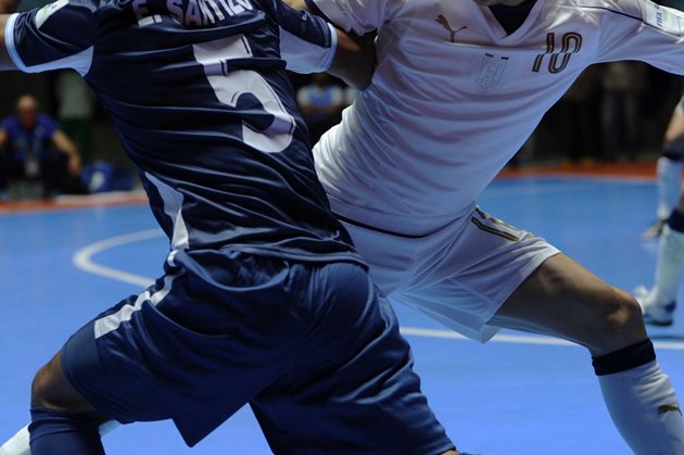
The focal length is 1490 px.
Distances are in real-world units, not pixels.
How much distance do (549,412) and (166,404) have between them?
8.77ft

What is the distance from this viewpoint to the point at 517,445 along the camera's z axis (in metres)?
4.85

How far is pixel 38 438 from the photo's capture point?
118 inches

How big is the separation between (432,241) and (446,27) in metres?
0.54

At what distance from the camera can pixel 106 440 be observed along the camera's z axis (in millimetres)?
5182

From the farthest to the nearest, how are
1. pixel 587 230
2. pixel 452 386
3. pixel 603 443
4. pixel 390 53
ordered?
pixel 587 230 → pixel 452 386 → pixel 603 443 → pixel 390 53

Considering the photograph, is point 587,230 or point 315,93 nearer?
point 587,230

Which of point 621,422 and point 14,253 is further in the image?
point 14,253

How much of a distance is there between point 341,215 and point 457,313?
15.9 inches

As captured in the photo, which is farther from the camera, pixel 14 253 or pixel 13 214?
pixel 13 214

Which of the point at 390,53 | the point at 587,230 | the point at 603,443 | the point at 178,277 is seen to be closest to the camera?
the point at 178,277

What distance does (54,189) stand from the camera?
59.5 ft

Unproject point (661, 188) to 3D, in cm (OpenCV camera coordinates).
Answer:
(222, -27, 1033)

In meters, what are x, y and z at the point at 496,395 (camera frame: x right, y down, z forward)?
(0.59, 0.64, 5.72)

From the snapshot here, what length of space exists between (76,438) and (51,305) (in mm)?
5814

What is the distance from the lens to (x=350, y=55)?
3521mm

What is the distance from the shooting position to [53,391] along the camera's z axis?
3.03 meters

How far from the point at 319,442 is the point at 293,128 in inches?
25.2

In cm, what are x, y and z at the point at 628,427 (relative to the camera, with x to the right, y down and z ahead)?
(69, 48, 361)

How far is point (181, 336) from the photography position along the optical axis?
2.86m

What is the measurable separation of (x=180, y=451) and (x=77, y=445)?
2086mm

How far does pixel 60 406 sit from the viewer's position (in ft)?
9.93

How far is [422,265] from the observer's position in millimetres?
3750
